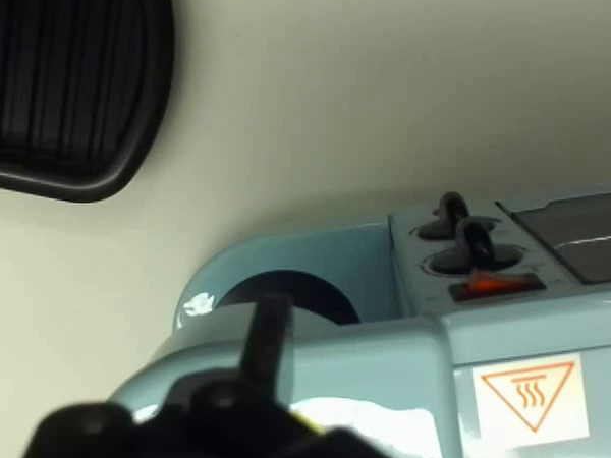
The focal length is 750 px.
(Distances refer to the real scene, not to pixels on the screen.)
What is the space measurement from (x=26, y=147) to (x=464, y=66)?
0.254 meters

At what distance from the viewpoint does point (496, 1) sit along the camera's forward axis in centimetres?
41.0

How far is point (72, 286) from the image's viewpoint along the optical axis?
1.512ft

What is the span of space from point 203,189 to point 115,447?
0.343 m

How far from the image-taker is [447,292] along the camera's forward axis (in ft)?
0.860

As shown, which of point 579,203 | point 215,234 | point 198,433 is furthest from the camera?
point 215,234

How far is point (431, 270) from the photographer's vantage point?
0.290m

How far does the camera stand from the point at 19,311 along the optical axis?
466 millimetres

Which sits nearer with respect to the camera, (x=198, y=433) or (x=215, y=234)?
(x=198, y=433)

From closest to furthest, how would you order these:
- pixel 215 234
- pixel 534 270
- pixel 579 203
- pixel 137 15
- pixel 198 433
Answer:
pixel 198 433 → pixel 534 270 → pixel 579 203 → pixel 137 15 → pixel 215 234

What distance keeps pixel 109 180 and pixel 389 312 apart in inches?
6.74

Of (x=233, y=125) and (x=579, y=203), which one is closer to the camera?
(x=579, y=203)

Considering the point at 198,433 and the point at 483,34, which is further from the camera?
the point at 483,34

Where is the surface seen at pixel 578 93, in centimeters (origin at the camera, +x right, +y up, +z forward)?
(15.6, 7.8, 41.8)

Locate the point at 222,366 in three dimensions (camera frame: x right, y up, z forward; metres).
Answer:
(-0.026, -0.044, 0.241)

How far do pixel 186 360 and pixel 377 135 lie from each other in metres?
0.222

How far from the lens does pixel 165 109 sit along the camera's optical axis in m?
0.433

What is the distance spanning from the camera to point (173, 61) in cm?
41.2

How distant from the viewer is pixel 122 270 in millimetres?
457

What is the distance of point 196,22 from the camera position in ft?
1.384

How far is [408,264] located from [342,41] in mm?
166

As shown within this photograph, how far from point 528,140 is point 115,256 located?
0.253 meters

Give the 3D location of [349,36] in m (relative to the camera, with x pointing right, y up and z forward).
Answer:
(0.025, 0.109, 0.418)
